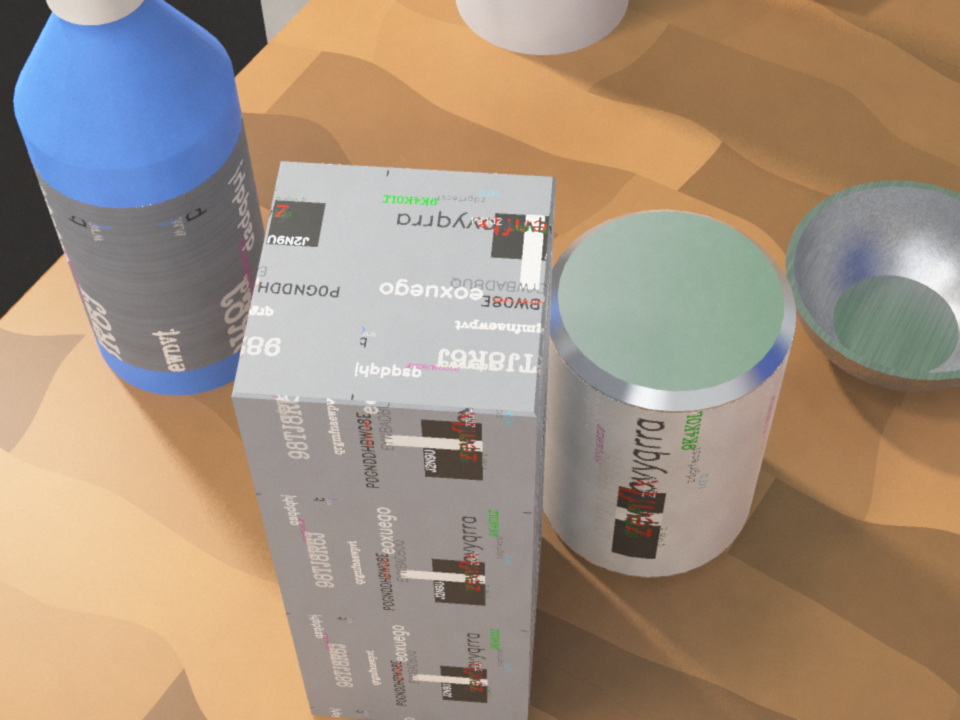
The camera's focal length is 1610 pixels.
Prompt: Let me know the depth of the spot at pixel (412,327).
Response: 37.2 cm

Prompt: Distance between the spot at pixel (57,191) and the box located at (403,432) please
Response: 19.0 cm

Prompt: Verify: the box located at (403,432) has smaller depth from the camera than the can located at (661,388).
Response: Yes

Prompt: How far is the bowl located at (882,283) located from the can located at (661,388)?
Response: 18.7 cm

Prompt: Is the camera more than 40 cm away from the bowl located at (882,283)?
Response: Yes

